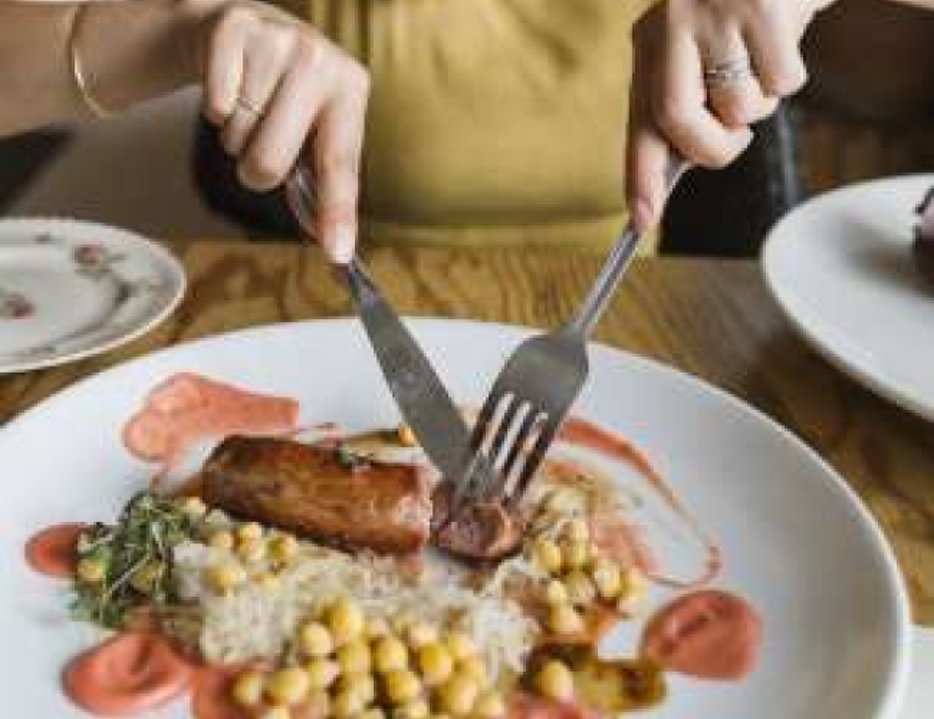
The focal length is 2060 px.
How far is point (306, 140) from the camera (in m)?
0.701
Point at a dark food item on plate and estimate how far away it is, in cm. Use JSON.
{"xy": [321, 492], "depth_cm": 67.2}
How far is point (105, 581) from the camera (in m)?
0.641
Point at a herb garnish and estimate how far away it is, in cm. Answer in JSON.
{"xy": [130, 560], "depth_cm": 64.4}
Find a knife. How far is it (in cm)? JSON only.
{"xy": [404, 365], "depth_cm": 71.7}
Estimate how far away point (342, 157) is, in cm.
69.0
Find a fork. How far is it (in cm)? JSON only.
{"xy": [543, 386], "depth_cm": 71.2}
